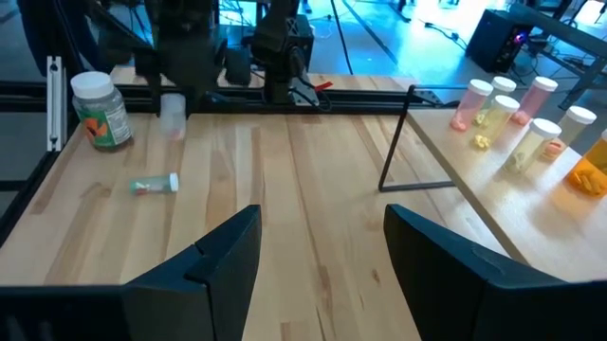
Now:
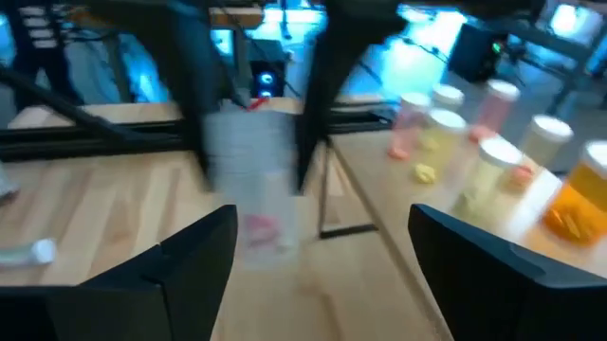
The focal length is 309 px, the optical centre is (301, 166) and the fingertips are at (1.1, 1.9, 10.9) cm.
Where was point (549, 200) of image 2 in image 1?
[572, 166]
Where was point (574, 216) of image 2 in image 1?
[589, 177]
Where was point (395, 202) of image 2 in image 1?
[460, 161]
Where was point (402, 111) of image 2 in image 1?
[469, 94]
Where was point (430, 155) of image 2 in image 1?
[484, 129]
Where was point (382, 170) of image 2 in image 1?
[449, 138]
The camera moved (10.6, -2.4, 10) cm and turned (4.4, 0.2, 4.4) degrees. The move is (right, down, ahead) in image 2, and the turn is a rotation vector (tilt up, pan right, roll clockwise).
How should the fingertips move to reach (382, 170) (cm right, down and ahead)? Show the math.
Match in image 1: (449, 138)
Lens distortion: small
Corrected for the turn = (449, 138) rotated by (-4.4, -0.2, -4.4) degrees = (445, 151)
Parallax in x = 445 - 382 = 63 px
Pixels from centre = 445 - 301 = 144 px
Depth = (focal length * move right - pixels from centre * move ahead) / parallax = (309 * 10.6 - 144 * 10) / 63 = (3275.4 - 1440) / 63 = 1835.4 / 63 = 29.1 cm
Right of the camera = (x - centre x) * depth / focal length = (382 - 301) * 29.1 / 309 = 7.6 cm
Down from the camera = (y - centre y) * depth / focal length = (170 - 166) * 29.1 / 309 = 0.4 cm
From the fingertips = (right, down, depth) - fingertips = (7.6, 0.4, 29.1) - (1.1, 1.9, 10.9) = (6.5, -1.5, 18.2) cm
Would the fingertips close on that exact spot? no
